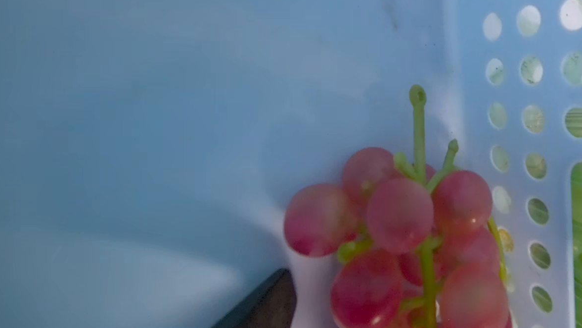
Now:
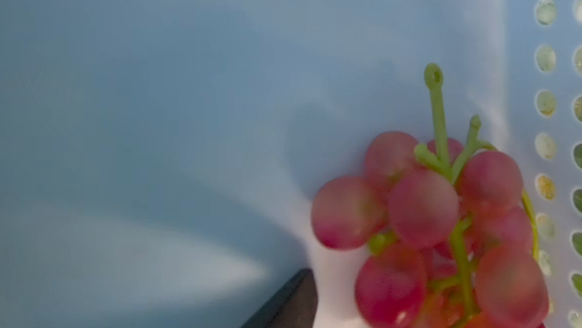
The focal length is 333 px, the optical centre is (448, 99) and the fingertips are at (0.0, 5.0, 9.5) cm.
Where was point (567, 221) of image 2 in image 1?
[526, 274]
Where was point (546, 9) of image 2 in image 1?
[496, 69]
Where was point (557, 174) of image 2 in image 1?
[513, 227]
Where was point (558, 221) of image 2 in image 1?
[517, 274]
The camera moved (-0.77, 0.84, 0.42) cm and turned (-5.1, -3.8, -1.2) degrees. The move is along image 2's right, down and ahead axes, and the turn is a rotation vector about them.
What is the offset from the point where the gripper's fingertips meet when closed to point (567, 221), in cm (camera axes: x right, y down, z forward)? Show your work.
Same point in image 1: (526, 274)
Lens distortion: small
Corrected for the turn = (526, 274) rotated by (5.1, 3.8, 1.2) degrees = (543, 242)
Disparity in x = 543 - 567 = -24 px
Pixels from centre = 543 - 448 = 95 px
Depth = (focal length * move right - pixels from centre * move ahead) / disparity = (333 * (-0.77) - 95 * 0.42) / (-24) = (-256.41 - 39.9) / (-24) = -296.31 / (-24) = 12.3 cm
Right of the camera: about 4.4 cm
Down from the camera: about 4.2 cm
From the fingertips = (right, down, depth) - fingertips = (4.4, 4.2, 12.3) - (0.0, 5.0, 9.5) = (4.4, -0.8, 2.8) cm
If I closed now, would that point be between the fingertips? no
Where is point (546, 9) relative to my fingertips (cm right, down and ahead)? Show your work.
Same point in image 1: (496, 69)
Lens distortion: small, but non-square pixels can throw off triangulation
Depth by eye: about 11.3 cm
Right of the camera: about 3.3 cm
Down from the camera: about -2.8 cm
From the fingertips = (right, down, depth) - fingertips = (3.3, -2.8, 11.3) - (0.0, 5.0, 9.5) = (3.3, -7.8, 1.8) cm
If I closed now, would that point be between the fingertips? no
